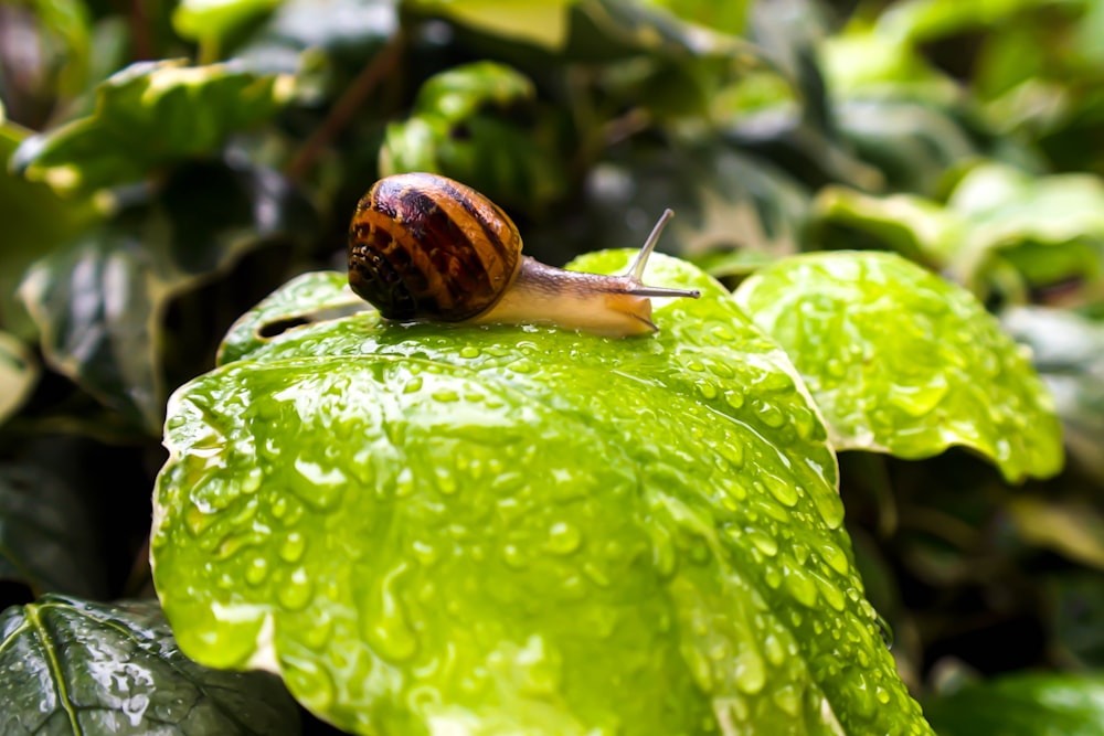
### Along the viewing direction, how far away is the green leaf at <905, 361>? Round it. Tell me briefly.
I'd say 17 cm.

